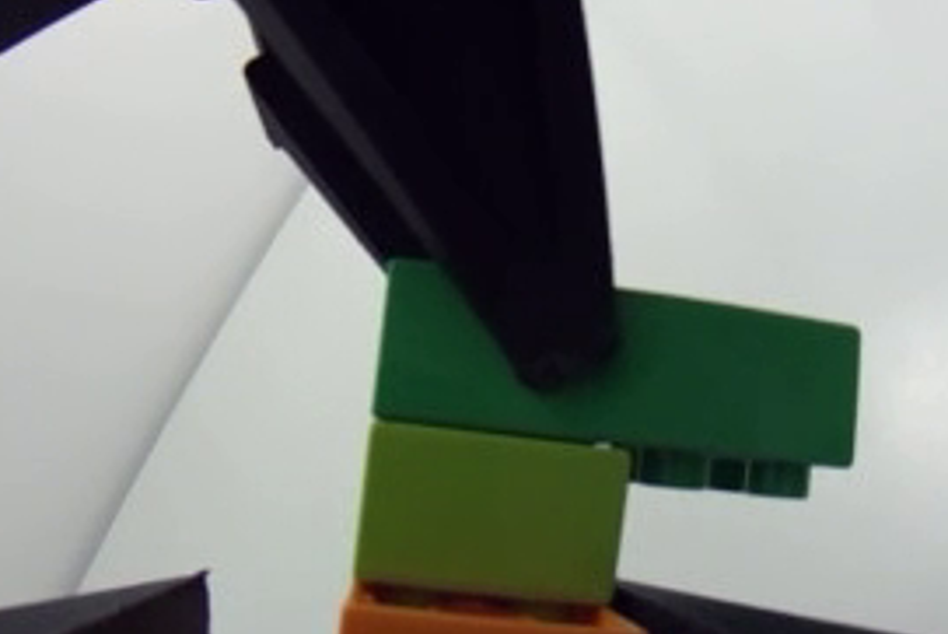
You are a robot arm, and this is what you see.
The longest visible dimension of the lime-green brick located at (487, 509) is 0.029 metres.
In this image, the depth of the lime-green brick located at (487, 509) is roughly 0.088 metres.
Edge to edge, the lime-green brick located at (487, 509) spans 0.018 metres.
